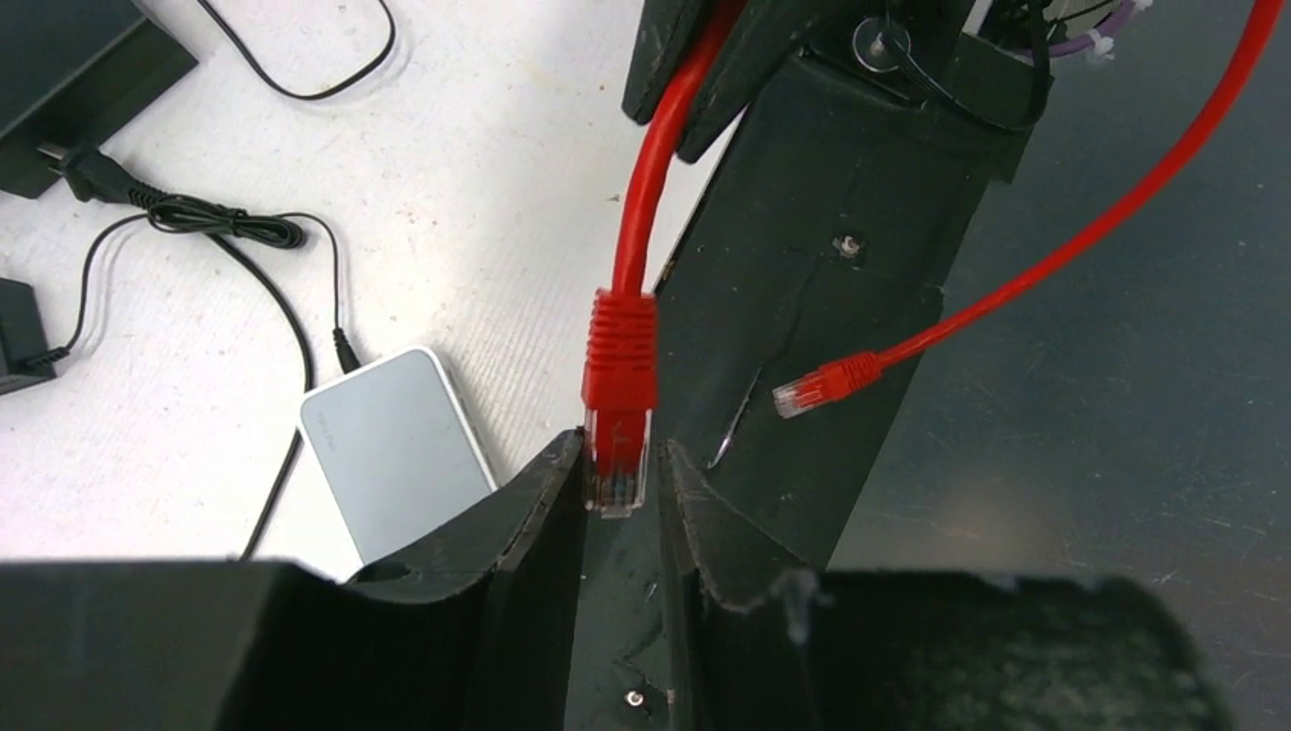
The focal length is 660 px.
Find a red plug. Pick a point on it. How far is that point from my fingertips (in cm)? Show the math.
Where the fingertips would meet: pixel (619, 448), depth ≈ 14.9 cm
Red plug: pixel (620, 373), depth ≈ 12.2 cm
Ahead = object depth - fingertip depth = 12.2 - 14.9 = -2.7 cm
Right of the fingertips ≈ 0.1 cm
Down from the fingertips ≈ -1.7 cm
Total distance = √(ahead² + right² + down²) = √((-2.7)² + 0.1² + (-1.7)²) = 3.2 cm
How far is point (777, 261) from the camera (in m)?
0.330
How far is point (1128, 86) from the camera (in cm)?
34.3
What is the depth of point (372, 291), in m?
0.321
